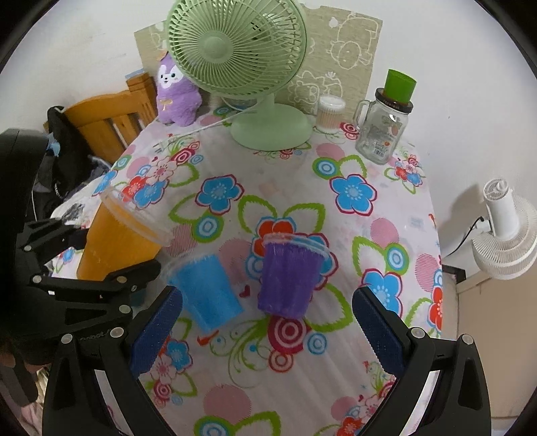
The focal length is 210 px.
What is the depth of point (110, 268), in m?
0.119
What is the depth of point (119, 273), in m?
0.114
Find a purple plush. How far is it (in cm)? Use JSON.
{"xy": [178, 96], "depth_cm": 37.5}
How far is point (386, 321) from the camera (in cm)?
7.4
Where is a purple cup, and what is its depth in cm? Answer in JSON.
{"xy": [293, 259], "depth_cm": 20.1}
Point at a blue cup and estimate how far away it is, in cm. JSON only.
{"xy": [200, 277], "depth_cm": 19.7}
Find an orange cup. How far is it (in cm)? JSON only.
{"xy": [126, 236], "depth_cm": 12.1}
